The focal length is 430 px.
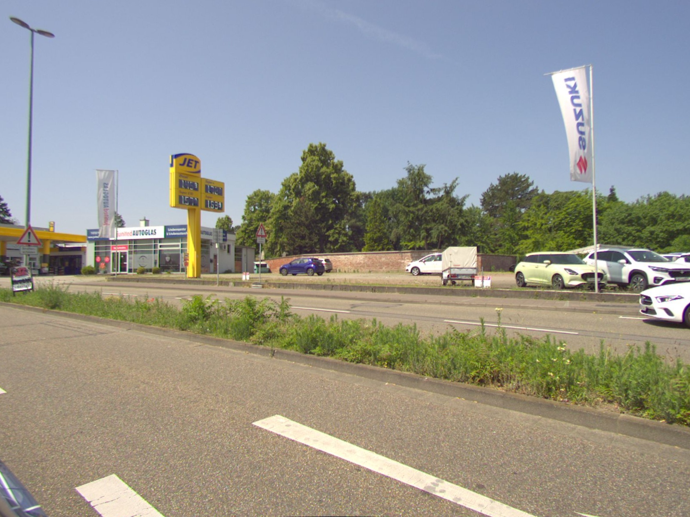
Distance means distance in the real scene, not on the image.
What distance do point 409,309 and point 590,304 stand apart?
6084mm

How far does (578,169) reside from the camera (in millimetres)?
14706

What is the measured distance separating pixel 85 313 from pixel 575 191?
83637 millimetres

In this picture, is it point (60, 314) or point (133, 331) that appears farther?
point (60, 314)

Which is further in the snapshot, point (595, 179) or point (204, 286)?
point (204, 286)

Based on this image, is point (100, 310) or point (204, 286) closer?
point (100, 310)

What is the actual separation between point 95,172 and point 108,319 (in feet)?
81.7

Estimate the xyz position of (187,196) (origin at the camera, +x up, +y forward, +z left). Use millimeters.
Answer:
(3902, 27698, 10221)

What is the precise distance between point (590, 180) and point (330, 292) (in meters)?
11.6

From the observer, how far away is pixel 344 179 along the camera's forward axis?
64.8 meters

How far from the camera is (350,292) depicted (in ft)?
65.7

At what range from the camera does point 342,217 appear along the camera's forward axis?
2484 inches

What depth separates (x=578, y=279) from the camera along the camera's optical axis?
1567cm

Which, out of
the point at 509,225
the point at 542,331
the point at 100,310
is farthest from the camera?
the point at 509,225

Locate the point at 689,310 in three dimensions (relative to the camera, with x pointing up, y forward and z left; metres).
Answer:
(-1.11, 9.61, -7.58)

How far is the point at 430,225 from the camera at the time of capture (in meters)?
42.4

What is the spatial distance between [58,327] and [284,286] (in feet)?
41.5

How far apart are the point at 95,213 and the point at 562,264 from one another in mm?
30209

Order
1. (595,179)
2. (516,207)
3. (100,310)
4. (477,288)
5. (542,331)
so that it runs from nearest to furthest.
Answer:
(542,331)
(100,310)
(595,179)
(477,288)
(516,207)

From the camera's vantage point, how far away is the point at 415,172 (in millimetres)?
42349

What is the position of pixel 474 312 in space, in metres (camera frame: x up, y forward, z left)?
(-1.54, 12.62, -3.77)

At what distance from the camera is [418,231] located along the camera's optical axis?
1664 inches

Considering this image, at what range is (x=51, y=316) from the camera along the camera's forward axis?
1260 cm
